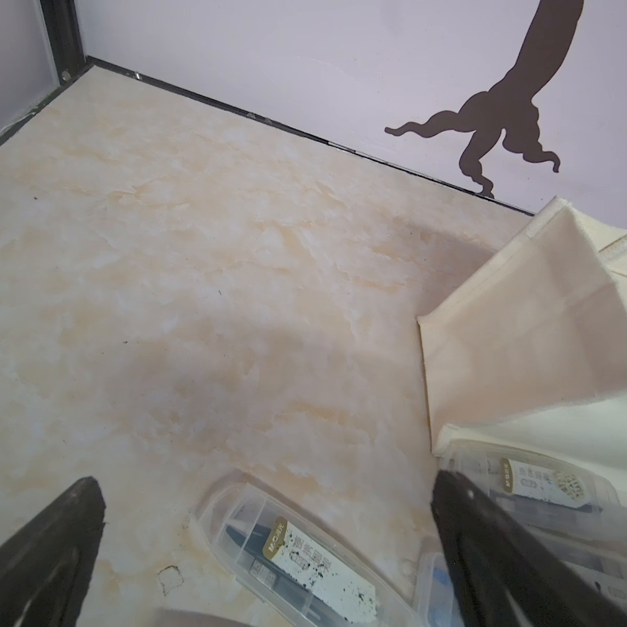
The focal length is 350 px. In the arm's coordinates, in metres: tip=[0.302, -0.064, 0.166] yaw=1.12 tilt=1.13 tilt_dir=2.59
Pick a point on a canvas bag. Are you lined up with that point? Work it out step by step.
Canvas bag: pixel (582, 345)
Going straight down, the gripper lands at: (211, 547)
Error right in the picture ≈ 0.188 m
Error up in the picture ≈ 0.082 m
Picture right, in the arm's axes = (cos(yaw), sin(yaw)) = (cos(1.12), sin(1.12)) = (0.436, 0.900)
Picture up, in the arm's axes = (-sin(yaw), cos(yaw)) = (-0.900, 0.436)
Move = error right × picture right + error up × picture up = 0.188 × (0.436, 0.900) + 0.082 × (-0.900, 0.436) = (0.008, 0.205) m
Goal = tip + move = (0.302, -0.064) + (0.008, 0.205) = (0.310, 0.141) m
Length of the move = √(0.008² + 0.205²) = 0.205 m
Lined up (within 0.02 m)? 0.205 ≥ 0.02, so no
